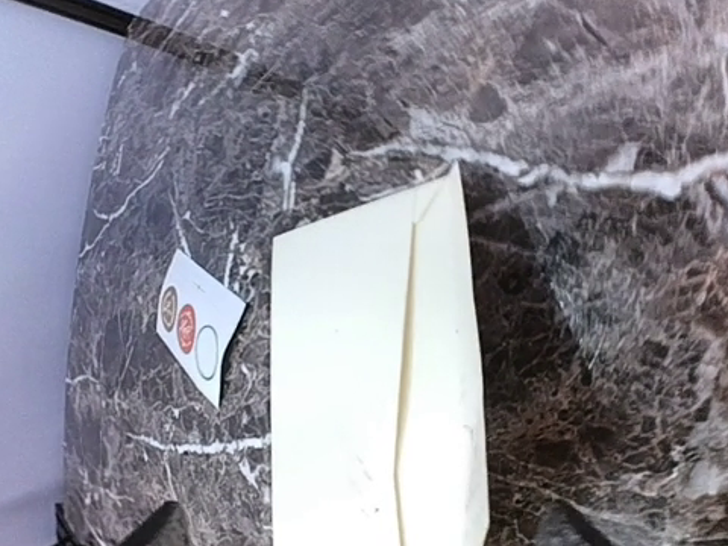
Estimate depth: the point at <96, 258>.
53 cm
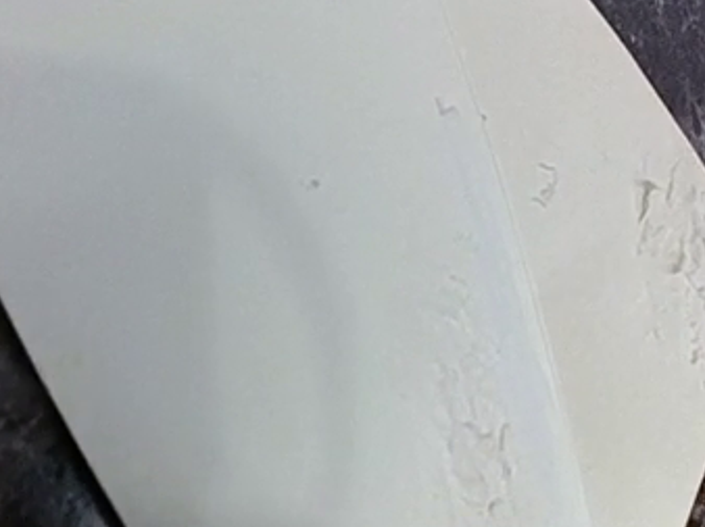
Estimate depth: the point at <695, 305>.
16 cm
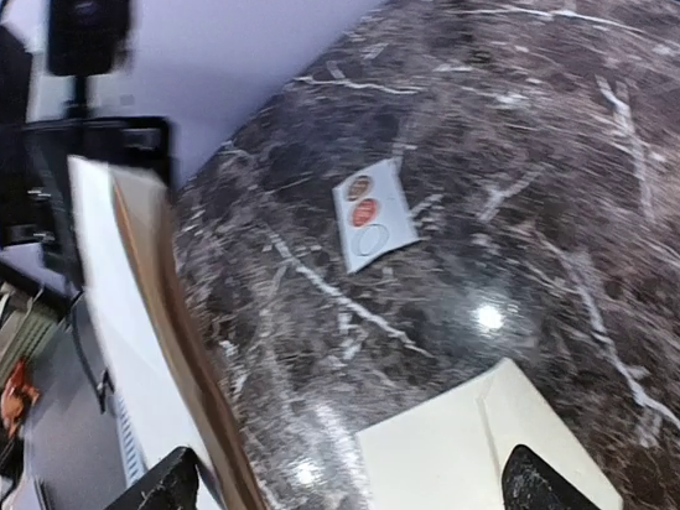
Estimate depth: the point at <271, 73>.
69 cm
